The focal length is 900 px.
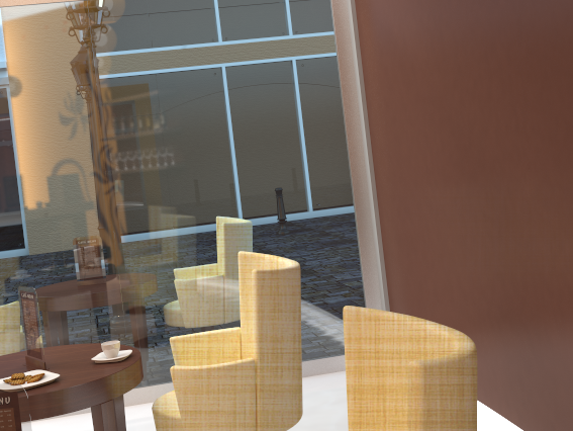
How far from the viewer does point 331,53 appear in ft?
18.8

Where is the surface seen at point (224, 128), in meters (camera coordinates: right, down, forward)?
(-0.39, -0.54, 5.60)

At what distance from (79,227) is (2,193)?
50 cm

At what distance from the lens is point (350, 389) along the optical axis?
8.09 ft

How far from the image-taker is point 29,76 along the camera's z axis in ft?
17.5

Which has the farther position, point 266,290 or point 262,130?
point 262,130

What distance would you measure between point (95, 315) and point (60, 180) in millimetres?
849

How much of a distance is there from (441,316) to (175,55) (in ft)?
7.35

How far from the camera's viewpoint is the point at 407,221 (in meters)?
5.25

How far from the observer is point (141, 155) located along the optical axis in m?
5.49

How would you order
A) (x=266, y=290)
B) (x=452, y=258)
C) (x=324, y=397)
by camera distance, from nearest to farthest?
1. (x=266, y=290)
2. (x=452, y=258)
3. (x=324, y=397)

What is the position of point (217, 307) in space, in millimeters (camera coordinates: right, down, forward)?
(-432, 571, 5646)

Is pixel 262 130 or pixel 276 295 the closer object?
pixel 276 295

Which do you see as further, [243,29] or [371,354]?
[243,29]

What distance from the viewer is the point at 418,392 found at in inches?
71.1

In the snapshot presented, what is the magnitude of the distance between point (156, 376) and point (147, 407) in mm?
197

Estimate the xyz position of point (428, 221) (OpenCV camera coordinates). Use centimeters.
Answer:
(77, 3, 492)

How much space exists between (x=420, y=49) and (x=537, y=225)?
1.42 m

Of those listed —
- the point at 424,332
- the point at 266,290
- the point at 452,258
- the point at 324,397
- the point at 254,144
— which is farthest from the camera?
the point at 254,144

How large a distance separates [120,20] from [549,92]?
9.74 ft

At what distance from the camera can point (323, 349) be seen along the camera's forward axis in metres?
5.81

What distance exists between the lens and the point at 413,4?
4.69 metres

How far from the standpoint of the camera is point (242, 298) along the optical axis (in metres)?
4.10
